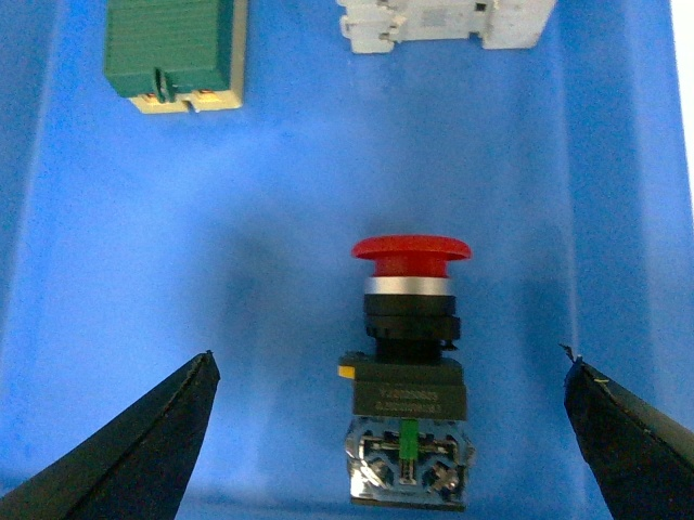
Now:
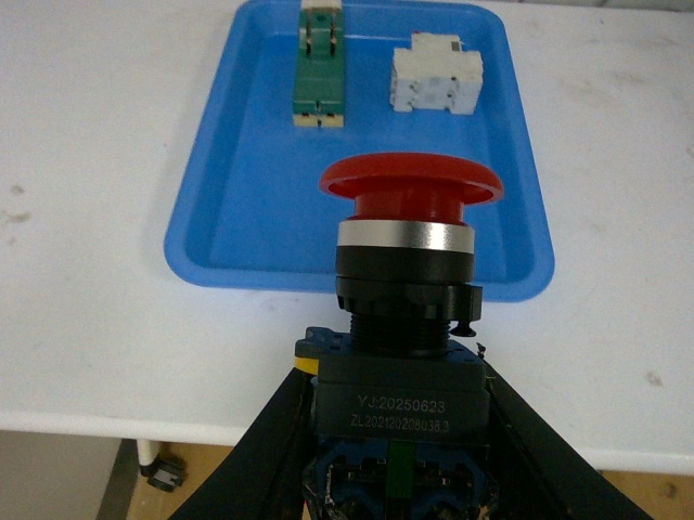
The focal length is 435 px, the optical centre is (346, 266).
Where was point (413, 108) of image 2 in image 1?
[396, 44]
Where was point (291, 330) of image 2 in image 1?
out of view
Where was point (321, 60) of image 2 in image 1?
out of view
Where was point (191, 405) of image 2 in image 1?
out of view
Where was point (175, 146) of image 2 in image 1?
out of view
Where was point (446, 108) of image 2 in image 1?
[472, 36]
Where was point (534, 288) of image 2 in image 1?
out of view
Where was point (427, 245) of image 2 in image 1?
moved
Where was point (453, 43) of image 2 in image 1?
out of view
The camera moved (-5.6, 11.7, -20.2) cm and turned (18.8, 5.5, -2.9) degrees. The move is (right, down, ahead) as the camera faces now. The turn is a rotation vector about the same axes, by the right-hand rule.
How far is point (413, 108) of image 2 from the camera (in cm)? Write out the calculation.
In image 1: (396, 44)
Lens distortion: small
Without the rotation = (396, 44) rotated by (-18.8, -5.5, 2.9) degrees = (357, 205)
Shift in y = 205 - 108 = 97 px
Pixels from centre = 205 - 266 = -61 px
Depth = (focal length * move down - pixels from centre * move ahead) / shift = (435 * 11.7 - (-61) * (-20.2)) / 97 = (5089.5 - 1232.2) / 97 = 3857.3 / 97 = 39.8 cm
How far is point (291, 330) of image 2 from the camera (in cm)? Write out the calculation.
In image 1: out of view, so can't triangulate
Estimated depth ~ 29.6 cm
